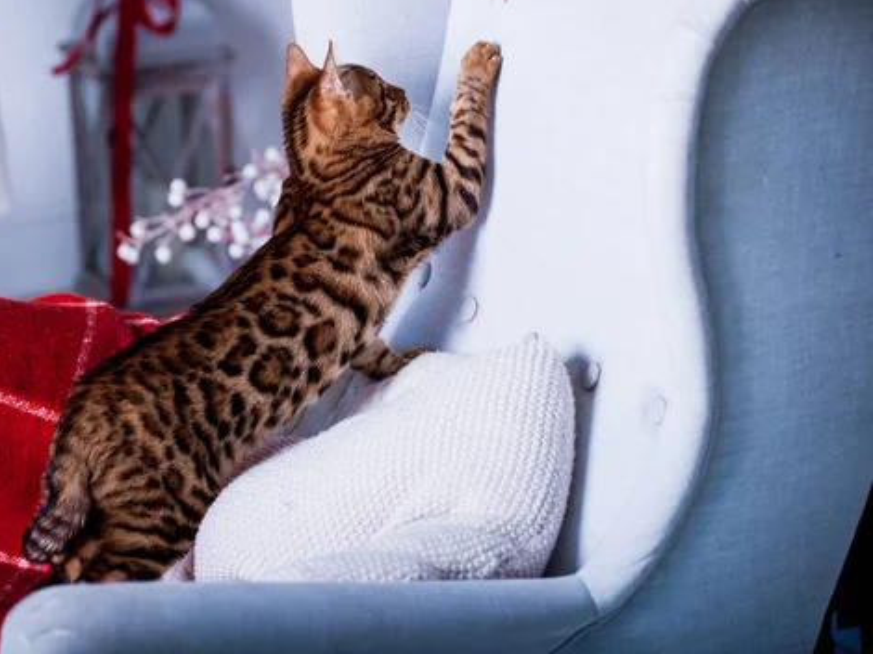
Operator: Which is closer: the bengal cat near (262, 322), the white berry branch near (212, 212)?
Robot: The bengal cat
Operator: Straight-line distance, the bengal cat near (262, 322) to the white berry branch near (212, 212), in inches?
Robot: About 34.9 in
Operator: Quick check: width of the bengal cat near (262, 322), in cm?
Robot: About 16.1 cm
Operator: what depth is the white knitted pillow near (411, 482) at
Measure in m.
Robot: About 1.799 m
